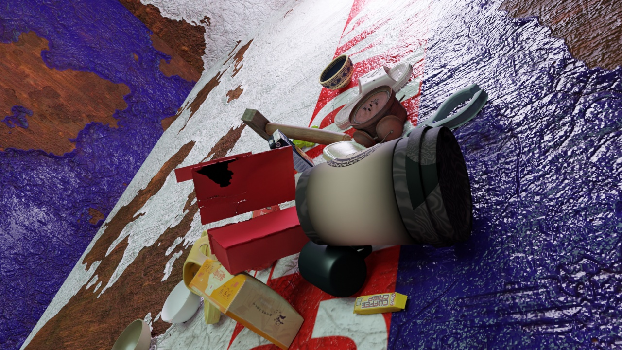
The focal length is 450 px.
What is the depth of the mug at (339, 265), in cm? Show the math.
Edge pixels: (298, 269), (367, 269)
Actual size ≈ 11.6 cm
Size in the image = 367 − 298 = 69 px
Distance from the camera = focal length × actual size ÷ size in the image = 450 × 11.6 ÷ 69 = 75.7 cm
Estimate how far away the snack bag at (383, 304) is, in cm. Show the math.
Edge pixels: (354, 305), (406, 300)
Actual size ≈ 7.9 cm
Size in the image = √((406 − 354)² + (305 − 300)²) = 52 px
Distance from the camera = focal length × actual size ÷ size in the image = 450 × 7.9 ÷ 52 = 68.4 cm
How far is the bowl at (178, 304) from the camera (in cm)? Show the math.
Edge pixels: (192, 292), (163, 321)
Actual size ≈ 10.0 cm
Size in the image = √((192 − 163)² + (321 − 292)²) = 41 px
Distance from the camera = focal length × actual size ÷ size in the image = 450 × 10.0 ÷ 41 = 109.8 cm
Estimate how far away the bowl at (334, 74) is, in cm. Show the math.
Edge pixels: (323, 87), (351, 59)
Actual size ≈ 11.4 cm
Size in the image = √((351 − 323)² + (87 − 59)²) = 40 px
Distance from the camera = focal length × actual size ÷ size in the image = 450 × 11.4 ÷ 40 = 128.2 cm
